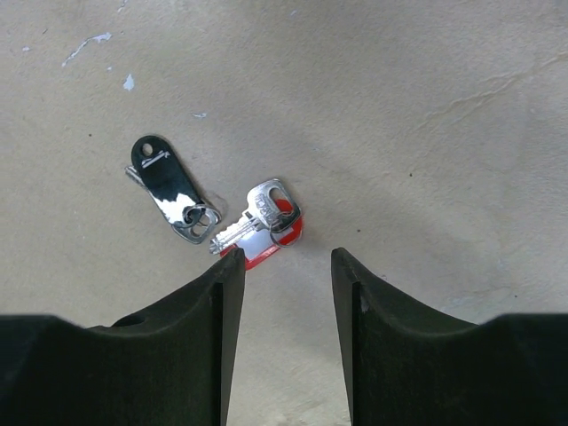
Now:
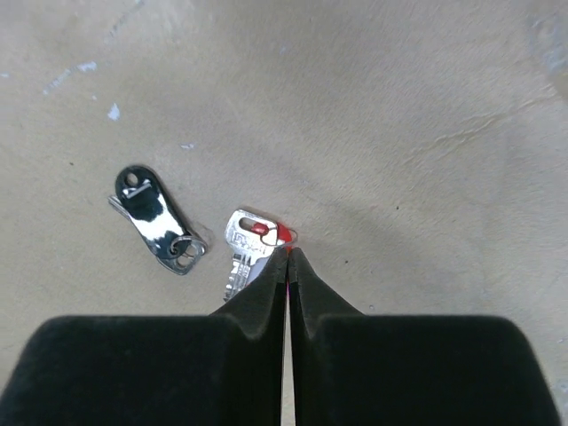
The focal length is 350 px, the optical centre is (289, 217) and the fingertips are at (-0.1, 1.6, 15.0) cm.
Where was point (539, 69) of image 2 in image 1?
[564, 23]
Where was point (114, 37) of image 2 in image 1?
[127, 6]
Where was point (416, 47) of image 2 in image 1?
[431, 5]
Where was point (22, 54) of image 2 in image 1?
[41, 27]
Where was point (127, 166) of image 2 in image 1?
[142, 136]
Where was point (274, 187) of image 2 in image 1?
[285, 155]
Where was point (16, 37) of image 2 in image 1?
[34, 10]
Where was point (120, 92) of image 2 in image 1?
[134, 62]
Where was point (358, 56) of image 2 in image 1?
[370, 16]
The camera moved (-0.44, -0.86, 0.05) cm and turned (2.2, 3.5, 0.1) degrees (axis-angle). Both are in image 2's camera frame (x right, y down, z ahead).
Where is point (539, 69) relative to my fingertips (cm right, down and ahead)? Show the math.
Match in image 1: (564, 23)
Lens distortion: small
With the camera's turn undone = (564, 23) rotated by (-2.2, -3.5, -0.1) degrees = (526, 48)
Shift in y = 48 - 69 = -21 px
Pixels from centre = 48 - 217 = -169 px
Depth = (focal length * move down - pixels from centre * move ahead) / shift = (350 * (-0.86) - (-169) * 0.05) / (-21) = (-301 - (-8.45)) / (-21) = -292.55 / (-21) = 13.9 cm
Right of the camera = (x - centre x) * depth / focal length = (539 - 289) * 13.9 / 350 = 9.9 cm
Down from the camera = (y - centre y) * depth / focal length = (69 - 217) * 13.9 / 350 = -5.9 cm
Offset = (right, down, depth) - fingertips = (9.9, -5.9, 13.9) - (-0.1, 1.6, 15.0) = (10.0, -7.5, -1.1) cm
Would closing now pinch that exact spot? no
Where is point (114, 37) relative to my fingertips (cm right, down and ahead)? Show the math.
Match in image 1: (127, 6)
Lens distortion: small
With the camera's turn undone = (127, 6) rotated by (-2.2, -3.5, -0.1) degrees = (104, 18)
Shift in y = 18 - 37 = -19 px
Pixels from centre = 18 - 217 = -199 px
Depth = (focal length * move down - pixels from centre * move ahead) / shift = (350 * (-0.86) - (-199) * 0.05) / (-19) = (-301 - (-9.95)) / (-19) = -291.05 / (-19) = 15.3 cm
Right of the camera ~ -7.8 cm
Down from the camera ~ -8.0 cm
Offset = (right, down, depth) - fingertips = (-7.8, -8.0, 15.3) - (-0.1, 1.6, 15.0) = (-7.7, -9.6, 0.3) cm
Would closing now pinch that exact spot? no
